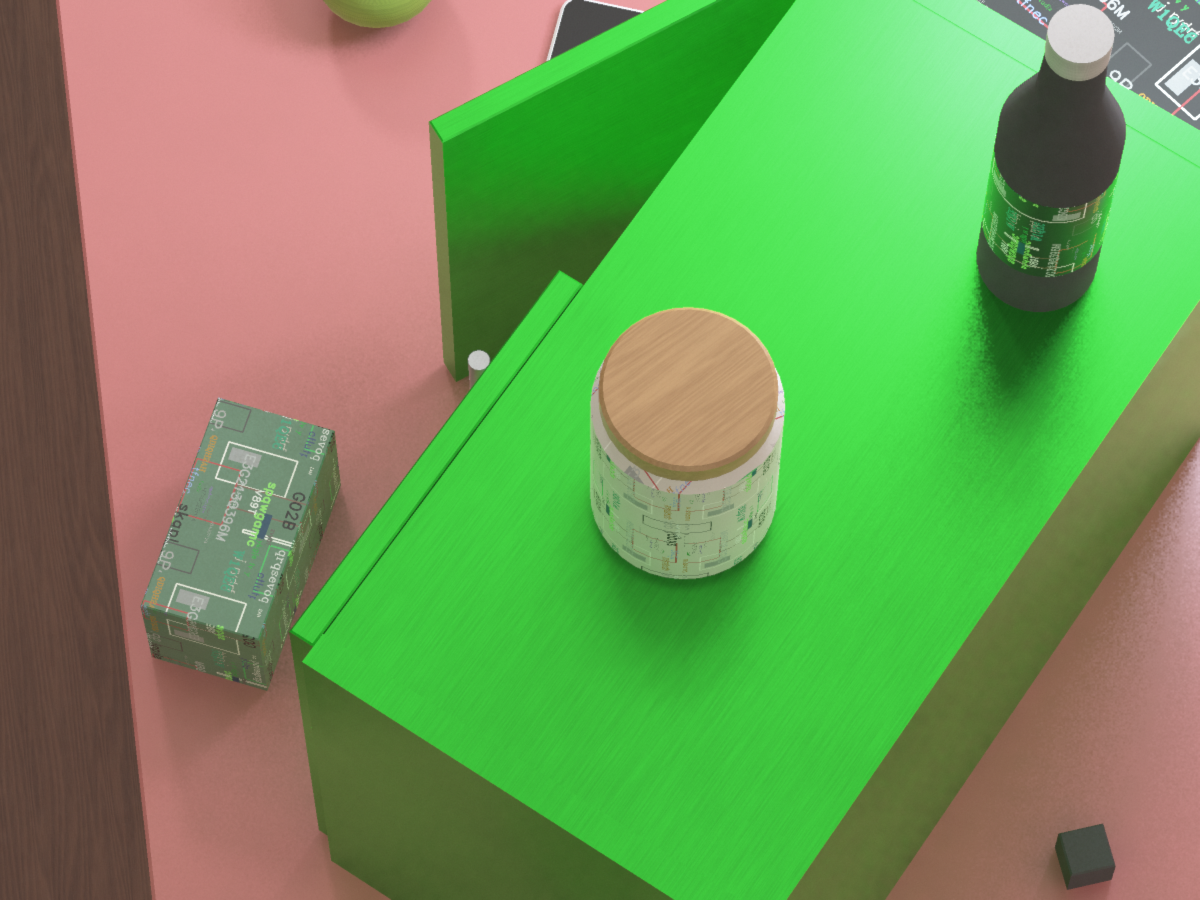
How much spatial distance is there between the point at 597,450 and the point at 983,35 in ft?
1.128

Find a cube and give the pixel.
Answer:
(1085, 856)

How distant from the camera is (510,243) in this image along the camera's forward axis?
2.588 meters

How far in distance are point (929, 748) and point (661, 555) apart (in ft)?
0.655

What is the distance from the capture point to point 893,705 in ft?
7.620

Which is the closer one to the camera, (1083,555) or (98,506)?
(1083,555)

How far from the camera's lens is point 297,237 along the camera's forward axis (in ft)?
9.007

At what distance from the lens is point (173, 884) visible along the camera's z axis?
2.594 metres

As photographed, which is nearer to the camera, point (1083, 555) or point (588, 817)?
point (588, 817)

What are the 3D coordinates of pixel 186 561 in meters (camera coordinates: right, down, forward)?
(-0.218, 0.059, 2.585)

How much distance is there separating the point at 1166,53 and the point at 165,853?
720mm

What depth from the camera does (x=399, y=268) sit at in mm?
2738

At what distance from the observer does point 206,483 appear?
260.3 centimetres

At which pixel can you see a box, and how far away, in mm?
(241, 544), 2589 mm

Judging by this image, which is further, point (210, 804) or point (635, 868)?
point (210, 804)

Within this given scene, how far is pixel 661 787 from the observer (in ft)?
7.566

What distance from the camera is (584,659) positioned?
2.331 meters

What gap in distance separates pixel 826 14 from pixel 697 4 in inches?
2.56

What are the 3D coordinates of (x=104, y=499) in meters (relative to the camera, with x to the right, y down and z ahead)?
(-0.368, 0.037, 3.645)
